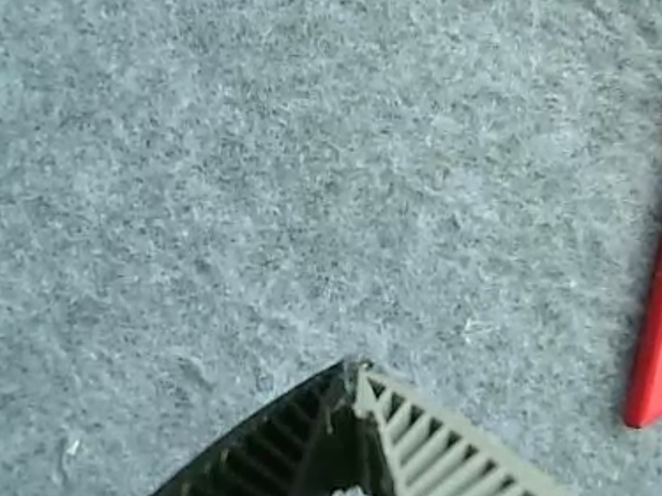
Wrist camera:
the grey carpet at (191, 110) observed depth ... 175 millimeters
closest to lens, the surface at (313, 403) or the surface at (586, 92) ... the surface at (313, 403)
the surface at (170, 212) observed depth ... 172 millimeters
